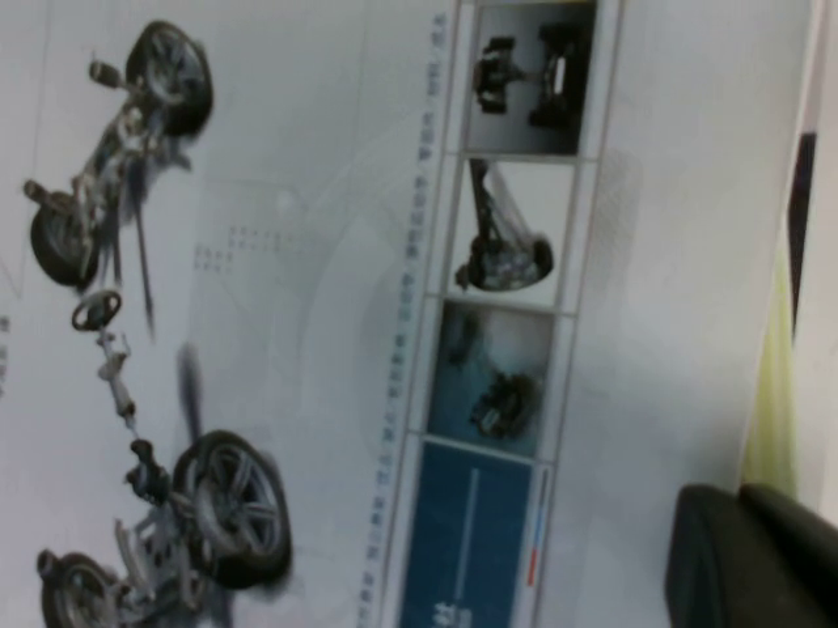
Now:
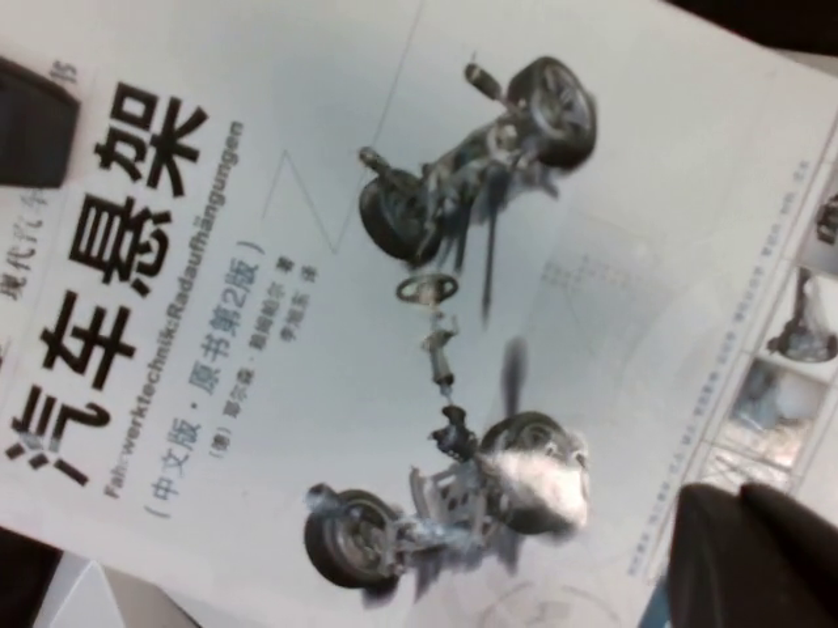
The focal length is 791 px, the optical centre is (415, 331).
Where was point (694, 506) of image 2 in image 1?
on the gripper
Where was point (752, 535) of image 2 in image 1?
on the gripper
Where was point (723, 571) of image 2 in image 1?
on the gripper
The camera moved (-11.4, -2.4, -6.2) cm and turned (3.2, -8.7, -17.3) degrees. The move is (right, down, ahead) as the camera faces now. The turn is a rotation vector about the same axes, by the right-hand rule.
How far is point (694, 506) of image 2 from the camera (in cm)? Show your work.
Match in image 1: it moves with the camera, so can't triangulate
Estimated depth: about 11.0 cm
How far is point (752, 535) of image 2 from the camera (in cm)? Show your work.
Match in image 1: it moves with the camera, so can't triangulate
Estimated depth: about 9.8 cm
